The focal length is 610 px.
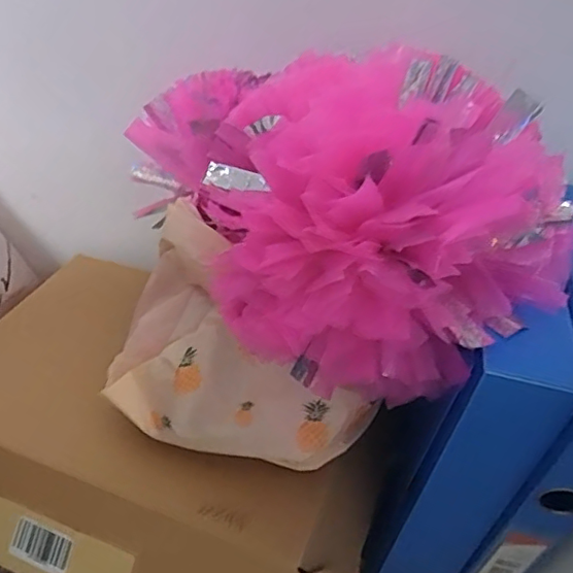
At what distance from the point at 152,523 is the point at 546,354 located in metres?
0.282

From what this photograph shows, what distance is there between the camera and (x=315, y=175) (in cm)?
33.2

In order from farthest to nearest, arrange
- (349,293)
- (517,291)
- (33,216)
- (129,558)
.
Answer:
(33,216) > (129,558) > (517,291) > (349,293)

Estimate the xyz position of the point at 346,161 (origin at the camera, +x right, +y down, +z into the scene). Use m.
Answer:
(0.032, -0.067, 0.331)

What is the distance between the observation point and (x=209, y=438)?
42.0 centimetres

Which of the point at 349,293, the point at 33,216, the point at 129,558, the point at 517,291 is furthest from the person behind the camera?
the point at 33,216

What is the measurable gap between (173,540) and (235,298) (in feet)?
0.602

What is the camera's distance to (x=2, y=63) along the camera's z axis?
0.588 metres

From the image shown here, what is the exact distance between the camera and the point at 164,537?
414 mm

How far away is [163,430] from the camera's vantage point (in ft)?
1.420

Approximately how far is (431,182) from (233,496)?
25.5 centimetres

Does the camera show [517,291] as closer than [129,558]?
Yes

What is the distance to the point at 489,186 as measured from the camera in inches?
13.63

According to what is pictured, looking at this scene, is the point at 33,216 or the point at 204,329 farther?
the point at 33,216

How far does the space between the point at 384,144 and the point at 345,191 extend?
3.3 cm

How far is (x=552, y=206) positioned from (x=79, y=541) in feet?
1.267

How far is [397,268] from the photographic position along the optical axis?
1.073 ft

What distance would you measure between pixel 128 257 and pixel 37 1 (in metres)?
0.271

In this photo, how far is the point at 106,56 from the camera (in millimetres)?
546

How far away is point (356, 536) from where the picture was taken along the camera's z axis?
491mm

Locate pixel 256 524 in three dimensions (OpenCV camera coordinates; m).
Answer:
(-0.022, 0.165, 0.417)

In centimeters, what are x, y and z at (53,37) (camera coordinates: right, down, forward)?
(-21.9, -23.3, 55.6)

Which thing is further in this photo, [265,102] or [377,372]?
[265,102]
